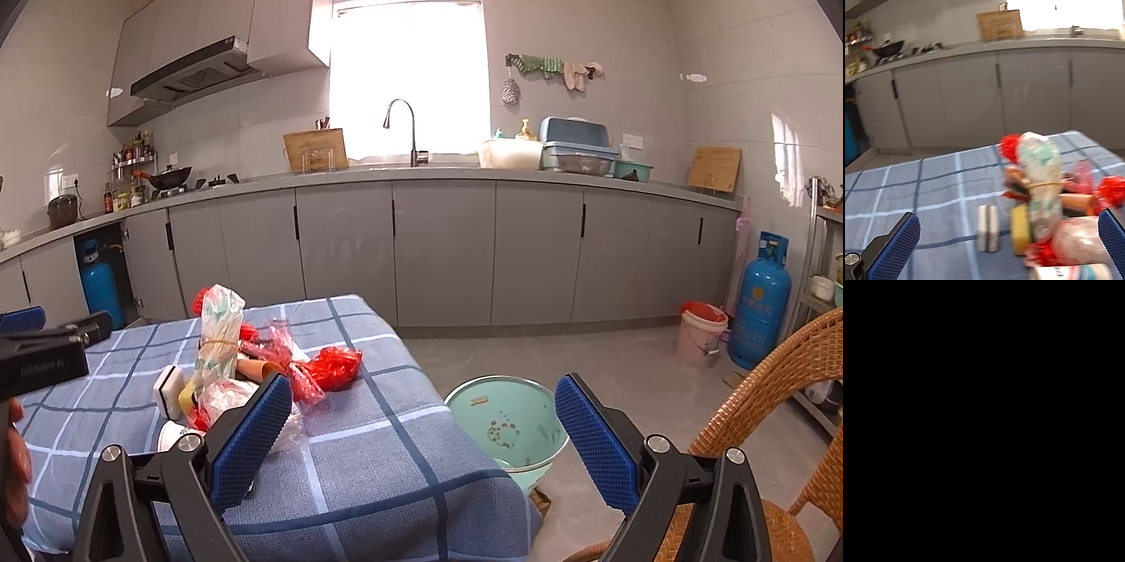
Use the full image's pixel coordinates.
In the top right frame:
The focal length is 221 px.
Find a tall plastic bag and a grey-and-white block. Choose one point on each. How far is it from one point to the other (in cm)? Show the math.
Tall plastic bag: at (1041, 180), depth ≈ 30.7 cm
Grey-and-white block: at (988, 228), depth ≈ 29.7 cm
Gap across the image ≈ 10.0 cm
Depth gap = 30.7 - 29.7 = 1.0 cm
Straight-line distance = √(gap across the image² + depth gap²) = √(10.0² + 1.0²) = 10.0 cm
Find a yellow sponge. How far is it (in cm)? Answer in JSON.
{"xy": [1020, 233], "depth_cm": 28.6}
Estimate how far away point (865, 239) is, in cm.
33.6
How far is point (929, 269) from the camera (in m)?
0.29
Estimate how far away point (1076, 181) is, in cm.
35.2
